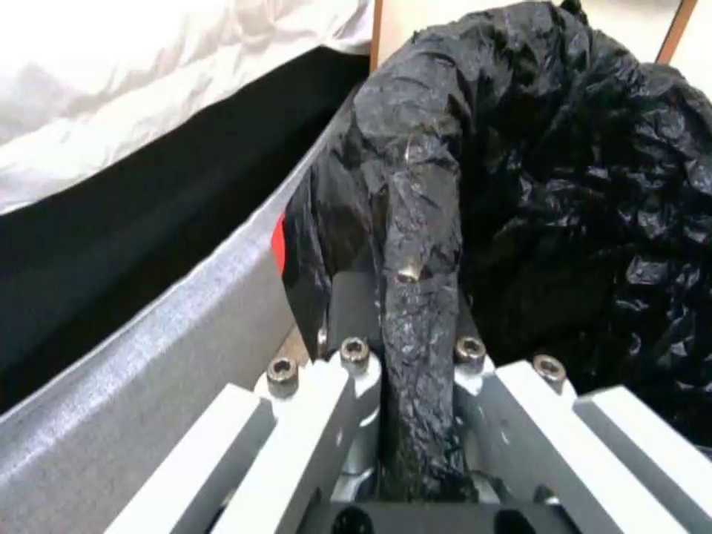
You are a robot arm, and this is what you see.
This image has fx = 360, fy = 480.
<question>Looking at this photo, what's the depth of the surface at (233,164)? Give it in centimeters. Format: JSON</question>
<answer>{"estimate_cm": 44.2}</answer>
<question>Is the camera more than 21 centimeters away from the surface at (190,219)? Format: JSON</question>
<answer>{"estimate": true}</answer>
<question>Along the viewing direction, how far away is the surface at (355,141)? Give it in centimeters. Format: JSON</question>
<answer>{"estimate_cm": 13.1}</answer>
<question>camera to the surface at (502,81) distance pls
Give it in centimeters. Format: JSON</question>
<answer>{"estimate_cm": 16.2}</answer>
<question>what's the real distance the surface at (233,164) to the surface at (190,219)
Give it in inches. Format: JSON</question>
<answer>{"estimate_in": 3.0}</answer>
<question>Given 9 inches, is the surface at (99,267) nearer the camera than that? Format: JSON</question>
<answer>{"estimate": false}</answer>
